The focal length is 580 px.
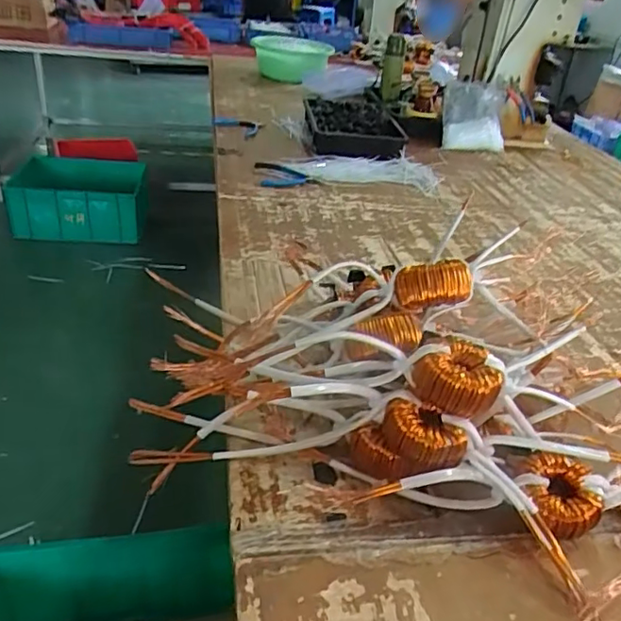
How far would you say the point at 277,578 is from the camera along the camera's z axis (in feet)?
1.618

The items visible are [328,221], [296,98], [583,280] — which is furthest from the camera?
[296,98]

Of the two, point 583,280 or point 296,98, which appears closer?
point 583,280

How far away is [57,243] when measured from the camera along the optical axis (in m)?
2.561

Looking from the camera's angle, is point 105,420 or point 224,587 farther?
point 105,420

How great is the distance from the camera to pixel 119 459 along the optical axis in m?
1.629

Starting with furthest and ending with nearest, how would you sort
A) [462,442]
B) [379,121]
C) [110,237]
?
[110,237]
[379,121]
[462,442]

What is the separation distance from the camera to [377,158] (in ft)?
5.004

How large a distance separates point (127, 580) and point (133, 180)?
73.85 inches

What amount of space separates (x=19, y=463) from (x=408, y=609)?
4.813 ft

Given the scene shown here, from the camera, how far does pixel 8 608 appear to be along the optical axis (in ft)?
3.567

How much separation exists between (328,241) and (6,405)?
1208mm

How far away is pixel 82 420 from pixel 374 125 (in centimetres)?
121.1

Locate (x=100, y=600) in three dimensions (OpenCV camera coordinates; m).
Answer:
(-0.405, 0.560, 1.124)

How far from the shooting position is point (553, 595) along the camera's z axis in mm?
509

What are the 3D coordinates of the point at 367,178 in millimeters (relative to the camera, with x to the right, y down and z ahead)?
(142, -327, 1448)

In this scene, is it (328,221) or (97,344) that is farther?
(97,344)

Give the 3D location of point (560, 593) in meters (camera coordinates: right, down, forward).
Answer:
(0.219, 0.248, 0.511)

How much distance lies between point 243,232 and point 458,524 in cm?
66.9

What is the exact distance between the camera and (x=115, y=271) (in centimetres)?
235.4

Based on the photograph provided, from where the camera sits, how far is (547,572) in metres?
0.528

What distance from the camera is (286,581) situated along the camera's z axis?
491 mm

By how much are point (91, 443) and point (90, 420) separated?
0.063 m
